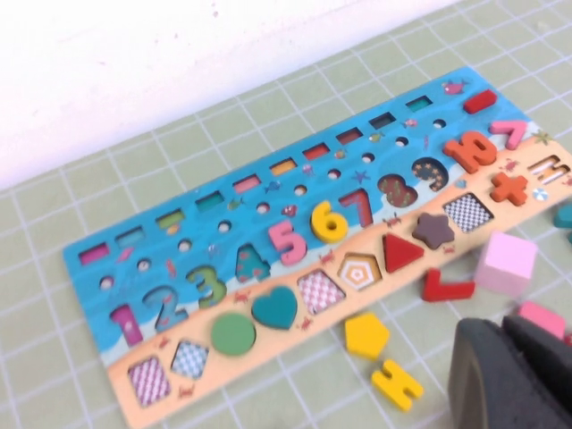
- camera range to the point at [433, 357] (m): 0.41
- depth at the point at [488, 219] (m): 0.47
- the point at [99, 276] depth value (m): 0.46
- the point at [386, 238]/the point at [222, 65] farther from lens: point at [222, 65]
